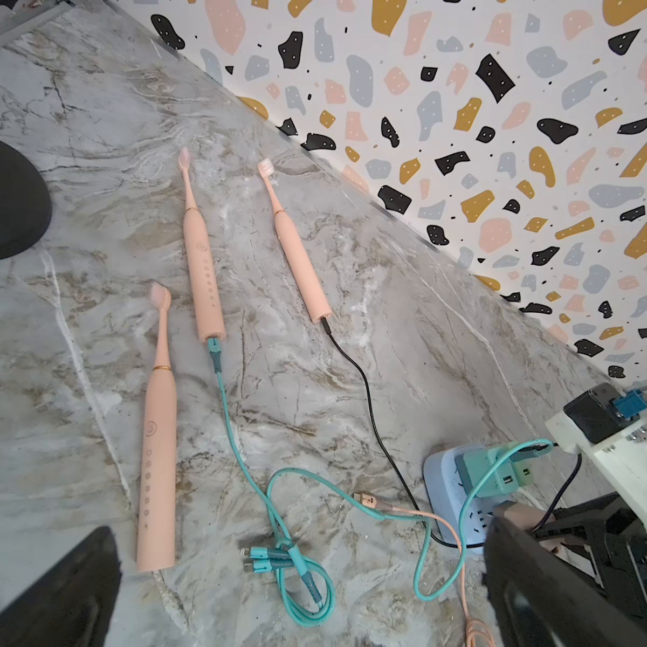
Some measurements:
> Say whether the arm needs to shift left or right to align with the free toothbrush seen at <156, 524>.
left
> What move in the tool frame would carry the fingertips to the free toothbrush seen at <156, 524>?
9.5 cm to the left / 13.2 cm down / 10.6 cm forward
